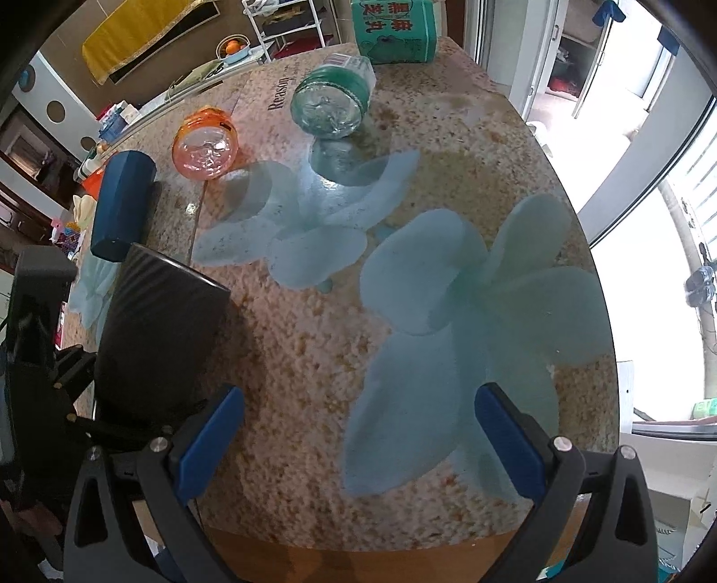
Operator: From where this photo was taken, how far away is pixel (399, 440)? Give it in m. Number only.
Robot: 0.145
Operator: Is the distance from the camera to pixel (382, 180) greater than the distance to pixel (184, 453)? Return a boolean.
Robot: true
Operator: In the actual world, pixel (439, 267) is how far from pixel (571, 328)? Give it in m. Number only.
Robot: 0.101
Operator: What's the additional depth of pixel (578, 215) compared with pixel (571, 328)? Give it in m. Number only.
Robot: 0.336
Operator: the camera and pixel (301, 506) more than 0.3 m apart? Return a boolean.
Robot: false
